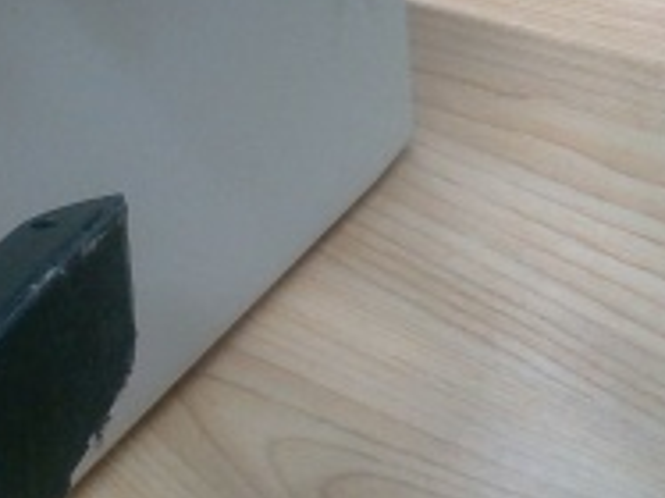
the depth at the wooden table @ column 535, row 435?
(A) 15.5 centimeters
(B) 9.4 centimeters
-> (A) 15.5 centimeters
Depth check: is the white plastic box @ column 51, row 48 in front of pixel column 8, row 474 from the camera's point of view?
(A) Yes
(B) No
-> (B) No
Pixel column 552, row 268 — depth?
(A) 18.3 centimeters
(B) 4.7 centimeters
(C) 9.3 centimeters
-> (A) 18.3 centimeters
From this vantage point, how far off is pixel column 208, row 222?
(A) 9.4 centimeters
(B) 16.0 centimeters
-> (B) 16.0 centimeters
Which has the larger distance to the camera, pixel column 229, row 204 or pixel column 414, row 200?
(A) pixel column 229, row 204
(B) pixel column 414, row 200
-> (B) pixel column 414, row 200
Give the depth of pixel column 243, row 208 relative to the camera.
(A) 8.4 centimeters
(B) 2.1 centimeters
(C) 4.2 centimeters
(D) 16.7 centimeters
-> (D) 16.7 centimeters
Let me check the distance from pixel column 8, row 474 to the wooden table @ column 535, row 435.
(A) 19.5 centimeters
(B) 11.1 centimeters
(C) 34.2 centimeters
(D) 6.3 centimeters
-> (B) 11.1 centimeters
